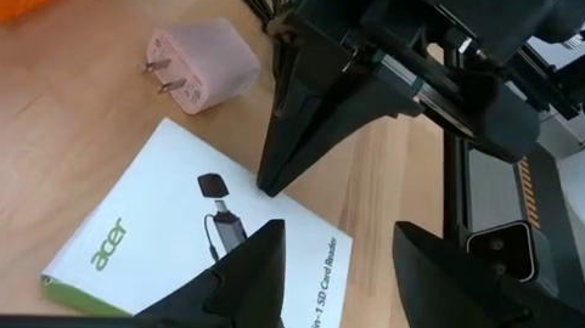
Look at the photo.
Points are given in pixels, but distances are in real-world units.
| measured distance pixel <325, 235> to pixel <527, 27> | 13.7 centimeters. |
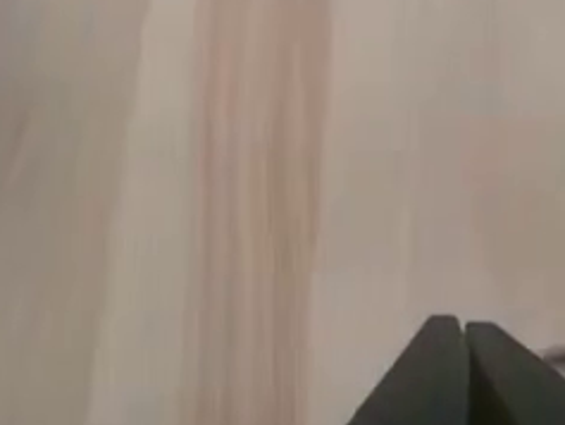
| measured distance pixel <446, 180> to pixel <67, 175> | 9.1 centimeters. |
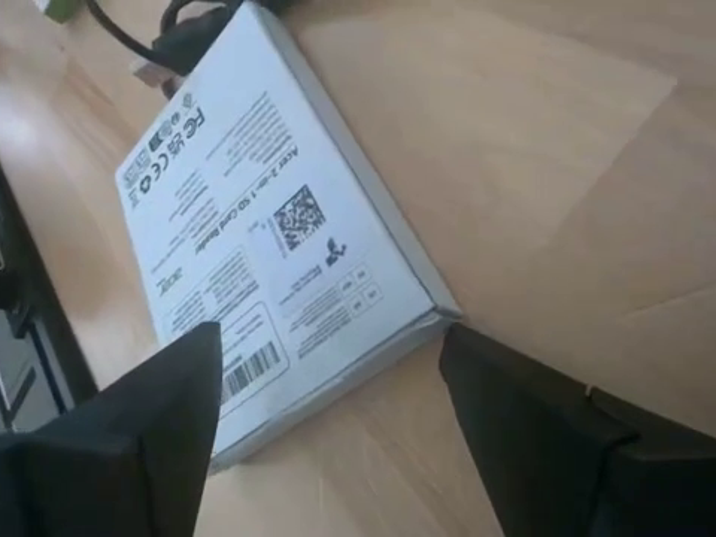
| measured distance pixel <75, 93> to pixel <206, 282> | 18.3 centimeters. |
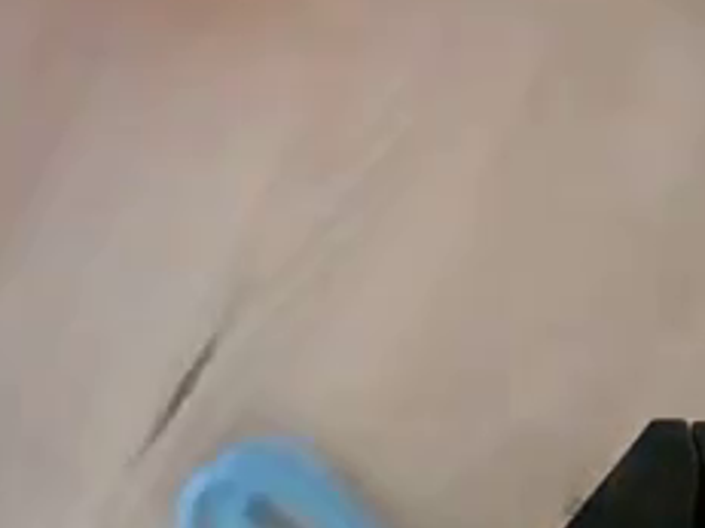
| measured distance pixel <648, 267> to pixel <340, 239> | 7.0 centimeters. |
